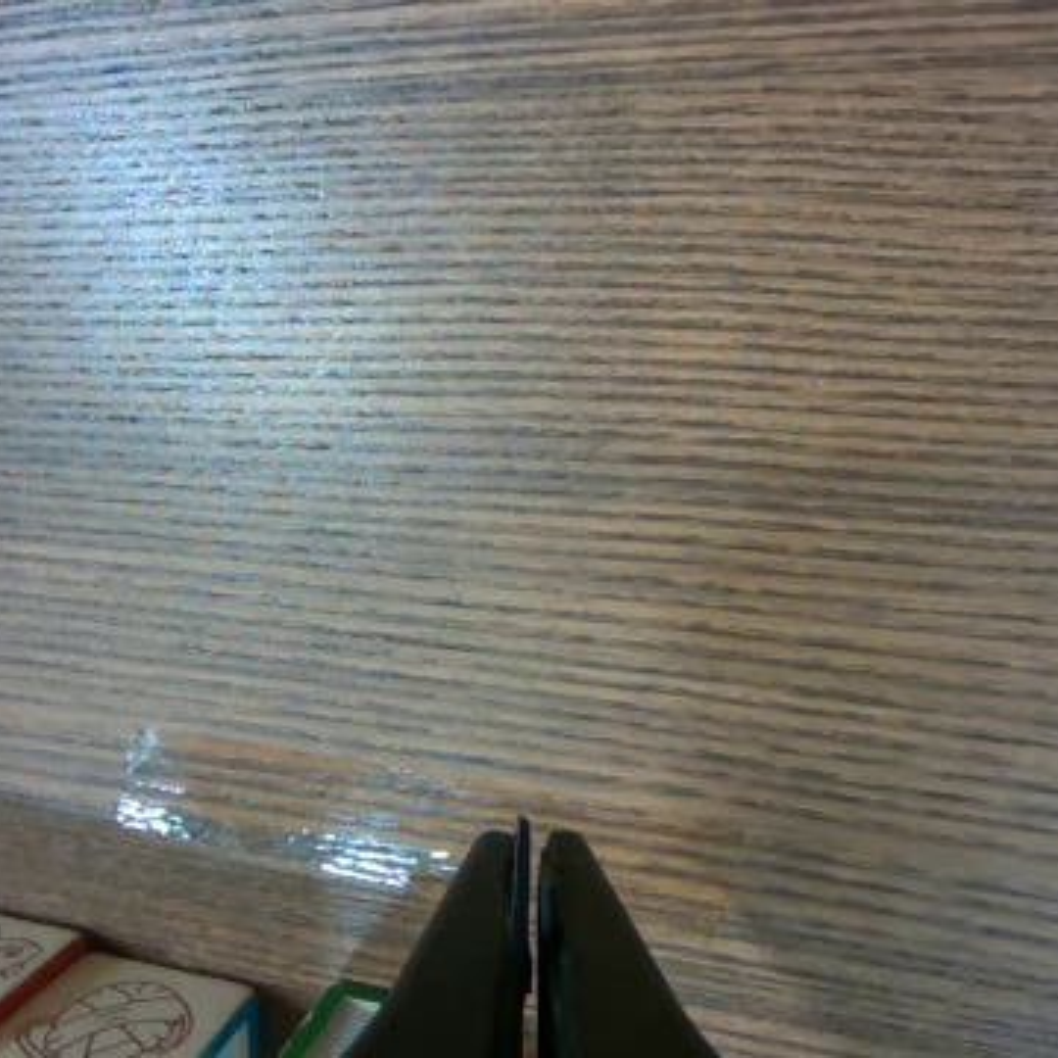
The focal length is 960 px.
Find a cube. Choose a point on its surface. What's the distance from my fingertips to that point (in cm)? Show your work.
Where the fingertips would meet: pixel (529, 876), depth ~ 9.5 cm
Cube: pixel (124, 1009), depth ~ 13.5 cm
Forward = object depth - fingertip depth = 13.5 - 9.5 = 4.0 cm
Right of the fingertips ~ -5.8 cm
Down from the fingertips ~ 3.4 cm
Total distance = sqrt(forward**2 + right**2 + down**2) = sqrt(4.0**2 + (-5.8)**2 + 3.4**2) = 7.8 cm
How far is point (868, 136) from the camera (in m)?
0.10
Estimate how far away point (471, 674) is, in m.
0.13
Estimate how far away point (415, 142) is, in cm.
11.7
